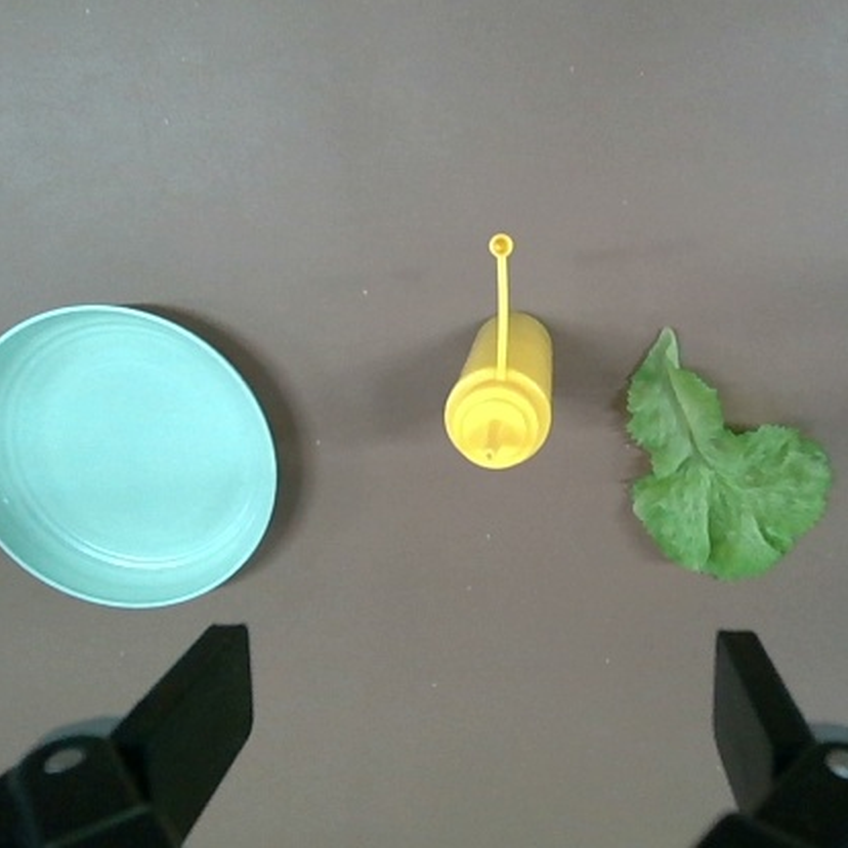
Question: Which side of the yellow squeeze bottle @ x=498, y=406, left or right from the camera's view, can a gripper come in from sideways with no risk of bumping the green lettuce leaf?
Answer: left

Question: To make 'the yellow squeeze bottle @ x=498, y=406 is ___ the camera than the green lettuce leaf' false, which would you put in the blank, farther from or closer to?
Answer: farther from

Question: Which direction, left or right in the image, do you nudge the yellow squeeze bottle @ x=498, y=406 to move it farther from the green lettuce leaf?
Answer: left

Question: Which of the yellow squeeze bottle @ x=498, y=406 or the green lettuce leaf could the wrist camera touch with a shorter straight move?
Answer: the yellow squeeze bottle

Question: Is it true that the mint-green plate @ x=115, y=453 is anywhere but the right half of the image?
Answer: yes

